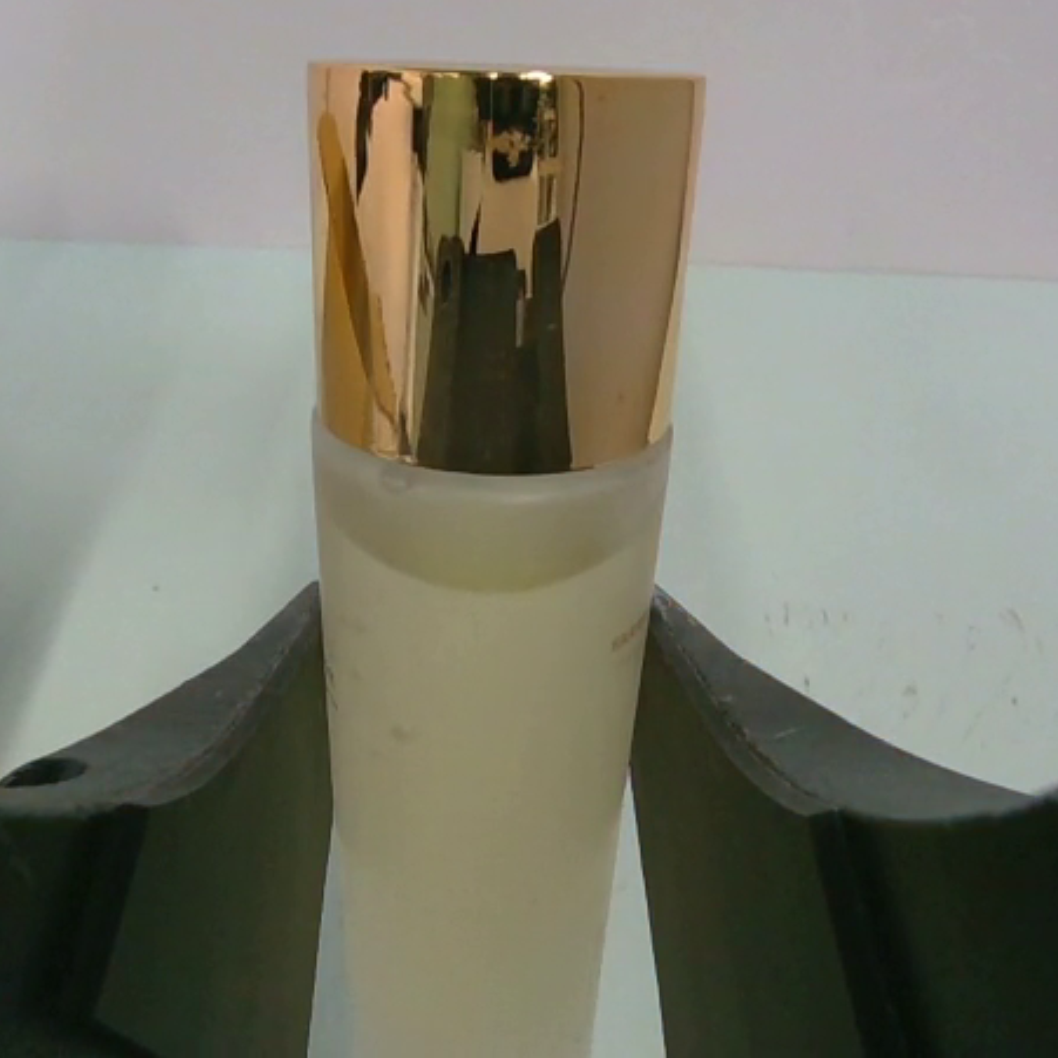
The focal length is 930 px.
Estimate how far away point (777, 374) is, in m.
0.441
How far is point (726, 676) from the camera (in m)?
0.103
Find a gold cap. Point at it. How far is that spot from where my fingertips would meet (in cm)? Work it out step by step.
Where the fingertips would meet: pixel (481, 589), depth: about 14.9 cm
Gold cap: pixel (505, 207), depth: about 8.8 cm
Forward = object depth - fingertip depth = 8.8 - 14.9 = -6.1 cm
Right of the fingertips: about 0.3 cm
Down from the fingertips: about -4.3 cm
Straight-line distance = sqrt(forward^2 + right^2 + down^2) = sqrt((-6.1)^2 + 0.3^2 + (-4.3)^2) = 7.5 cm
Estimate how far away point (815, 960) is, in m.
0.064
